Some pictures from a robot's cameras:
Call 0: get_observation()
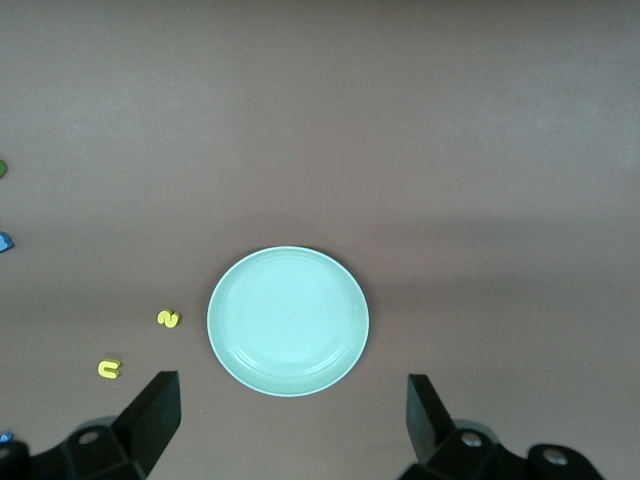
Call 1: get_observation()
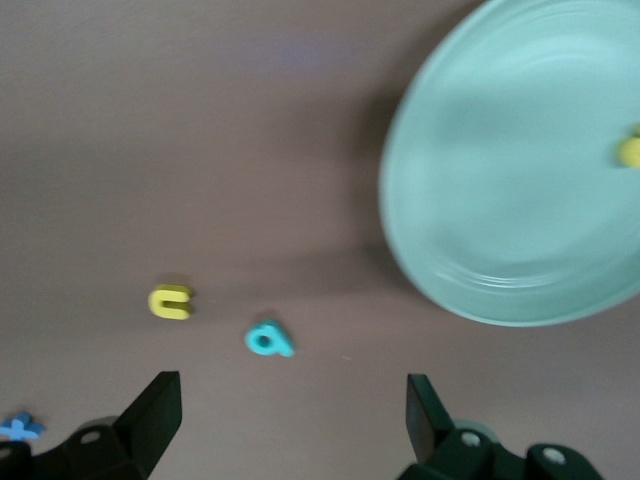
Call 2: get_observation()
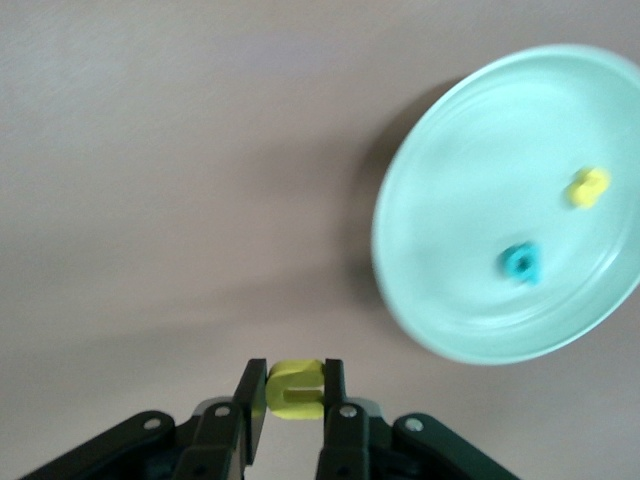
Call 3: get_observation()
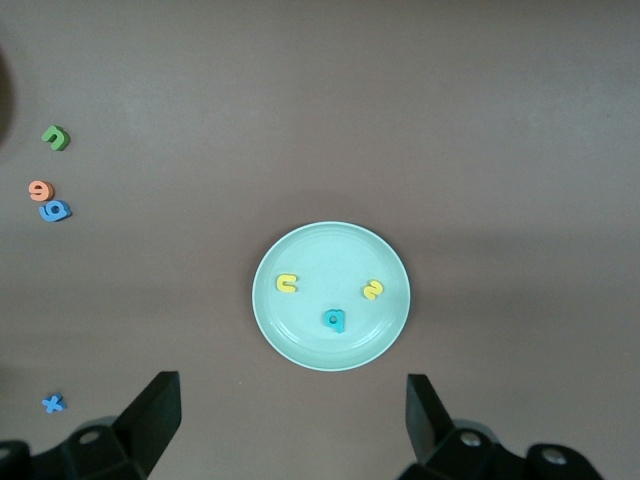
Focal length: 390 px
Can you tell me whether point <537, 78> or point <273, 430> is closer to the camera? point <537, 78>
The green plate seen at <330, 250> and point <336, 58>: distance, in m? 0.231 meters
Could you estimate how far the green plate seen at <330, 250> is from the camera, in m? 0.495 meters
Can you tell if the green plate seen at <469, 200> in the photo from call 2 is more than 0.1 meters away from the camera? yep
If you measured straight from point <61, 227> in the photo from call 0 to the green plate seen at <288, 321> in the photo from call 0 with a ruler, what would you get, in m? 0.303 meters
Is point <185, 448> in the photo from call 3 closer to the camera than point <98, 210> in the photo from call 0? nope
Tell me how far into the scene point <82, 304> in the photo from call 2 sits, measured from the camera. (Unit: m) 0.242 meters
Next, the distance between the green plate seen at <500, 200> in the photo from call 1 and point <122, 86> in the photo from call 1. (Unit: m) 0.223 meters
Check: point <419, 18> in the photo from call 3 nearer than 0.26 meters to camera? nope
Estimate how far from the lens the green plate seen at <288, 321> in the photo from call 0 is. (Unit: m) 0.497 meters
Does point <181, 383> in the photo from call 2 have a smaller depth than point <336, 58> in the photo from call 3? yep
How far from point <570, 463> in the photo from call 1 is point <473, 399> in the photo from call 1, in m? 0.243 meters
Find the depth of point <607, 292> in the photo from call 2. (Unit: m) 0.269 meters
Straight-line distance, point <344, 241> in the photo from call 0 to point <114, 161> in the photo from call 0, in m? 0.291 meters
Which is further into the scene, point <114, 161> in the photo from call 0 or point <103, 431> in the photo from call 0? point <114, 161> in the photo from call 0
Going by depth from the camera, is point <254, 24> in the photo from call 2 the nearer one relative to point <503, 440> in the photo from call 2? yep
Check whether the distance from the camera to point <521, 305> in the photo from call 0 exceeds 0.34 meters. yep
